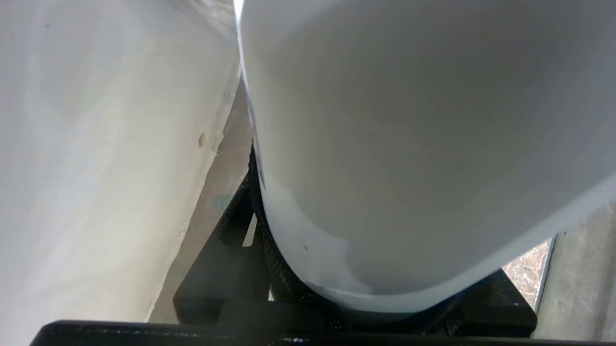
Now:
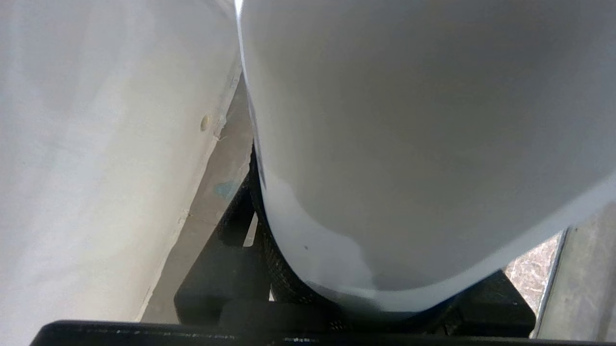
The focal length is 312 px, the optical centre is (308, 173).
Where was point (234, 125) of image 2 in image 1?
[231, 139]
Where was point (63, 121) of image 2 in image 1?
[68, 141]
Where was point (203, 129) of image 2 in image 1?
[201, 145]
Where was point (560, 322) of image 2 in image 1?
[553, 324]
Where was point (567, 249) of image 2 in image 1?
[557, 252]
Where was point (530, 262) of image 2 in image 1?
[522, 266]
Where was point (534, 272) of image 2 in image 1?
[526, 275]
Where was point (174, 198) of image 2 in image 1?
[174, 212]
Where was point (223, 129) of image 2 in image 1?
[221, 144]
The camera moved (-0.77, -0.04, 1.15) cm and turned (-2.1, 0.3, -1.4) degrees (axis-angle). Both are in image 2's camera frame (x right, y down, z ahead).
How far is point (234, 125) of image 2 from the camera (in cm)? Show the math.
Match in image 1: (231, 139)
Lens distortion: small
Without the rotation = (231, 139) rotated by (2.1, -0.3, 1.4) degrees = (230, 125)
Disparity in x = 230 - 234 = -4 px, too small to triangulate
Depth ~ 36.5 cm
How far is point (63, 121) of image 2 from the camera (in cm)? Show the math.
Match in image 1: (68, 141)
Lens distortion: small
Without the rotation = (68, 141) rotated by (2.1, -0.3, 1.4) degrees = (65, 123)
Disparity in x = 65 - 63 = 2 px, too small to triangulate
Depth ~ 18.9 cm
